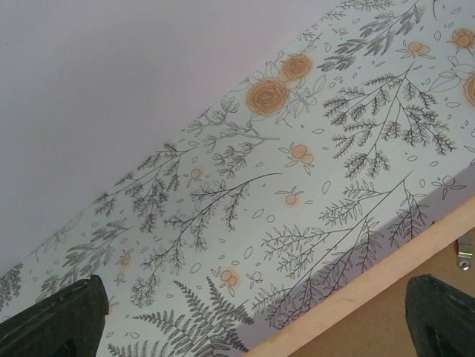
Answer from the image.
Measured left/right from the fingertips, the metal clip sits 0.14m right.
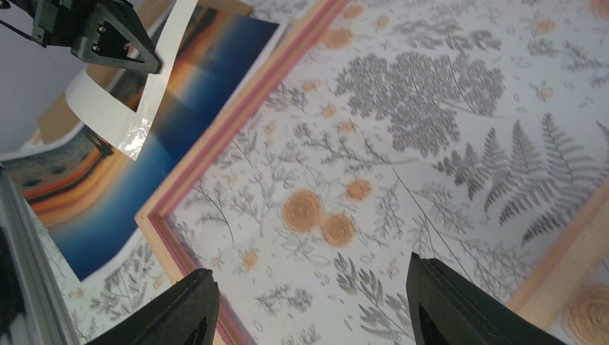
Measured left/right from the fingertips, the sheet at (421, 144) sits 0.09m right.
